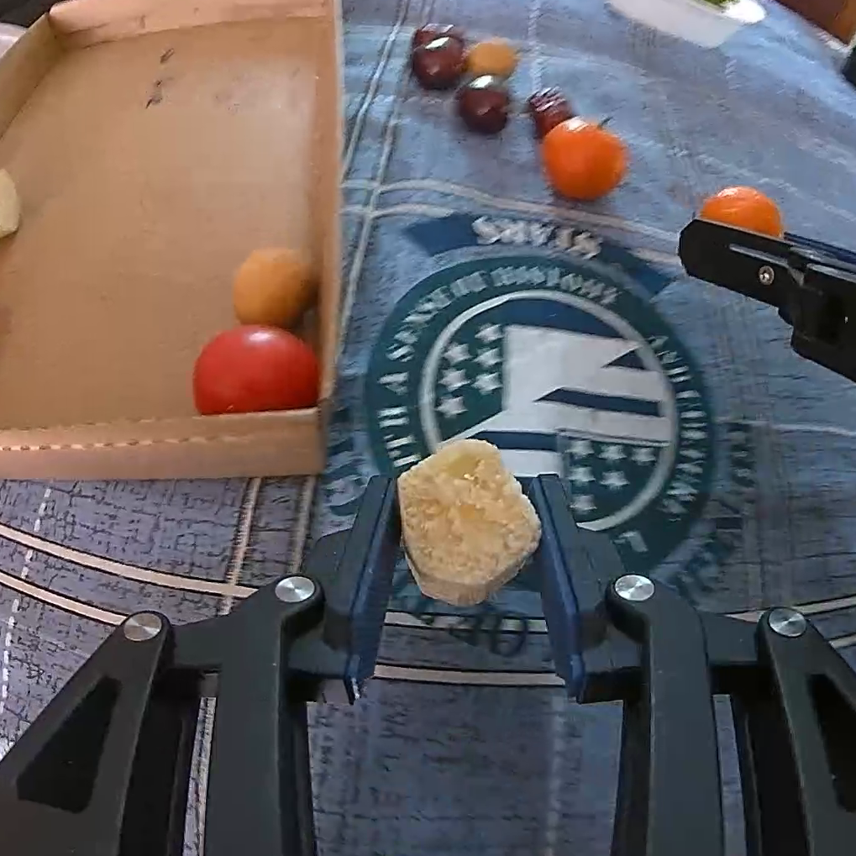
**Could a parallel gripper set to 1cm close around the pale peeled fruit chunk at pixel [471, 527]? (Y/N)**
N.

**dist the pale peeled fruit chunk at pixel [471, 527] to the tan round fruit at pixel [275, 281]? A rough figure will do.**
9cm or so.

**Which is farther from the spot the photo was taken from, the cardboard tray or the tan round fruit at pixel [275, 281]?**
I'd go with the cardboard tray.

